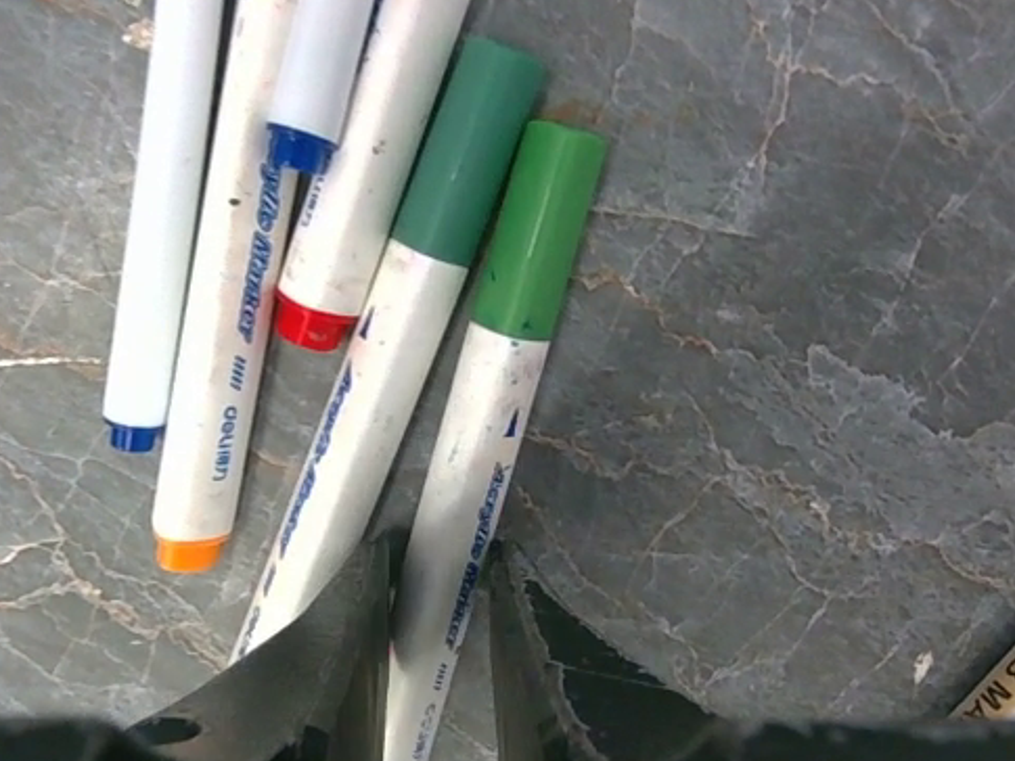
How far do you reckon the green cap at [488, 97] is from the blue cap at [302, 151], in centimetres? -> It comes to 2.7 centimetres.
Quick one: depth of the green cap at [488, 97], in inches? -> Roughly 5.0 inches.
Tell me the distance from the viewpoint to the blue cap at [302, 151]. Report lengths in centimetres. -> 12.5 centimetres from the camera.
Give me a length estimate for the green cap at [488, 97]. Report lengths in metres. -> I'd guess 0.030 metres.
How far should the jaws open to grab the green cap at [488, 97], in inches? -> 0.5 inches, roughly.
